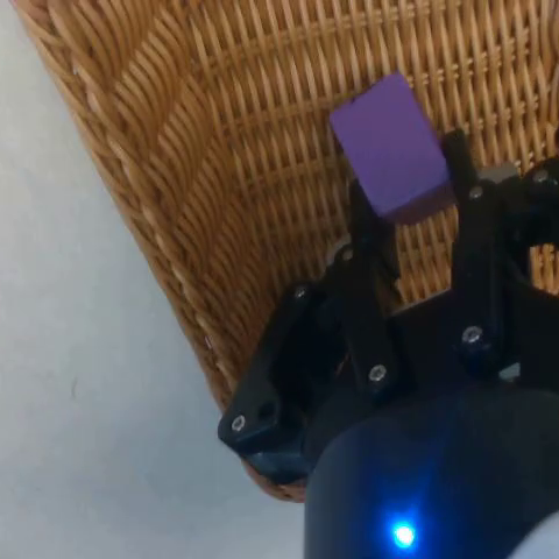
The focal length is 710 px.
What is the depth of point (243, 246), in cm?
28.9
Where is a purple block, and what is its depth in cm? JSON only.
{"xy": [389, 140], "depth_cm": 23.7}
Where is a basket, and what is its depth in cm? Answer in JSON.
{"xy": [200, 101], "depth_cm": 25.9}
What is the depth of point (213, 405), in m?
0.379
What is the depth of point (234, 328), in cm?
27.6
